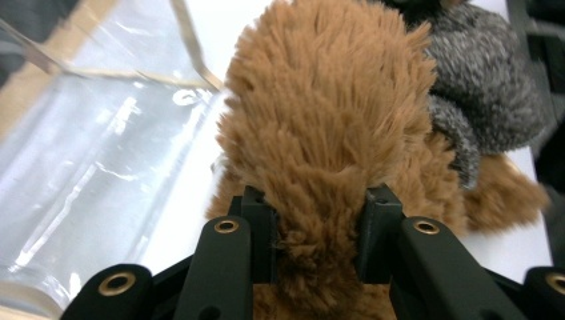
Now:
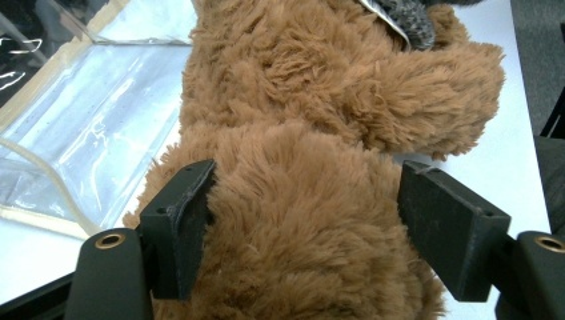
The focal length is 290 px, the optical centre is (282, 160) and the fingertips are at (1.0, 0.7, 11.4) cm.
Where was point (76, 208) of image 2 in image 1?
[55, 308]
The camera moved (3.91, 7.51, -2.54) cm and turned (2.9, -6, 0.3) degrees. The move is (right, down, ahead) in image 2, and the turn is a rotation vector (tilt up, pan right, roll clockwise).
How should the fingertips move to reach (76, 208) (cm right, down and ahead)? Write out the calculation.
Same point in image 1: (55, 308)
Lens distortion: small
Without the rotation = (55, 308) rotated by (-2.9, 6, -0.3) degrees = (96, 316)
Disparity in y = 316 - 208 = 108 px
Pixels from centre = 316 - 160 = 156 px
Depth = (focal length × move down - pixels from centre × move ahead) / disparity = (290 × 7.51 - 156 × (-2.54)) / 108 = (2177.9 - (-396.24)) / 108 = 2574.14 / 108 = 23.8 cm
Right of the camera ≈ -17.1 cm
Down from the camera ≈ 4.0 cm
Offset = (right, down, depth) - fingertips = (-17.1, 4.0, 23.8) - (1.0, 0.7, 11.4) = (-18.1, 3.3, 12.4) cm
Between the fingers? no
